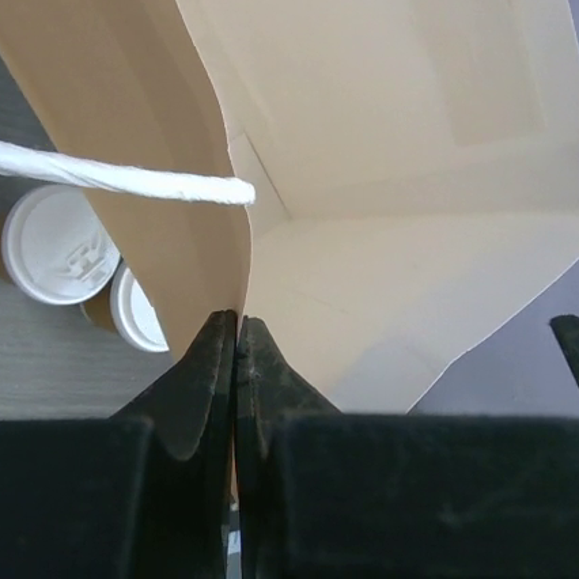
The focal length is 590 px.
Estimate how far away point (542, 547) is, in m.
0.03
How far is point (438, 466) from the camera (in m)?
0.03
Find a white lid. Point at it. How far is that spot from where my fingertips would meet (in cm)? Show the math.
Where the fingertips would meet: at (233, 327), depth ≈ 14.9 cm
White lid: at (61, 256), depth ≈ 42.6 cm
Ahead = object depth − fingertip depth = 42.6 − 14.9 = 27.7 cm
Right of the fingertips ≈ -12.9 cm
Down from the fingertips ≈ -1.8 cm
Total distance = √(ahead² + right² + down²) = √(27.7² + (-12.9)² + (-1.8)²) = 30.6 cm
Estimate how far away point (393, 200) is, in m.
0.34
